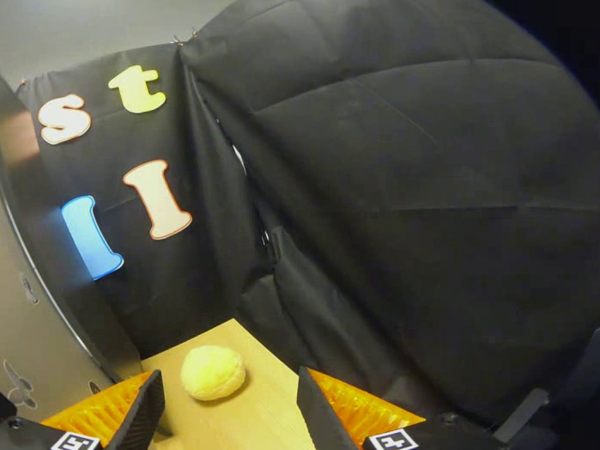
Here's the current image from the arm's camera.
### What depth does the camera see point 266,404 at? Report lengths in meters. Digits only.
0.490

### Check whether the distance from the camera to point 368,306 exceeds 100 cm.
No.

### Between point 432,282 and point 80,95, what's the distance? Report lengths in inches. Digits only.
49.7

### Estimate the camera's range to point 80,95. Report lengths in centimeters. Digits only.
64.1

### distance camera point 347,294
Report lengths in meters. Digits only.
0.806

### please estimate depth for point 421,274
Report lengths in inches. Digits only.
23.2

